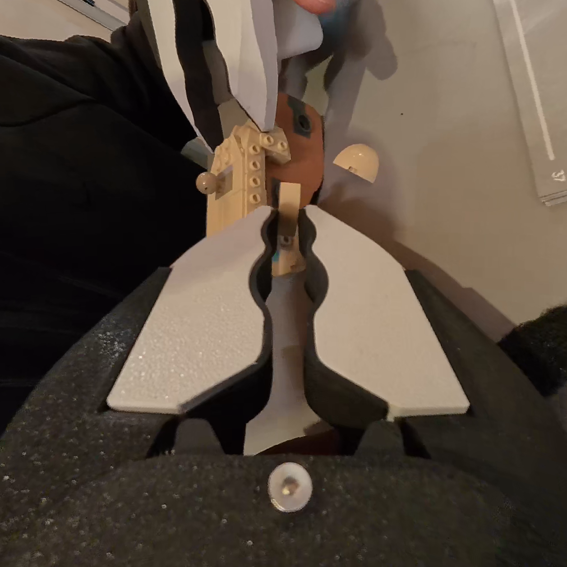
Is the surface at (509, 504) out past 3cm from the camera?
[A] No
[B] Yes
[B] Yes
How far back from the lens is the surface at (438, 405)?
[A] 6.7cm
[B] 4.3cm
[A] 6.7cm
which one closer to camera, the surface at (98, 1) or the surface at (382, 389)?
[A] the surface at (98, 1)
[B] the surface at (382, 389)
[B] the surface at (382, 389)
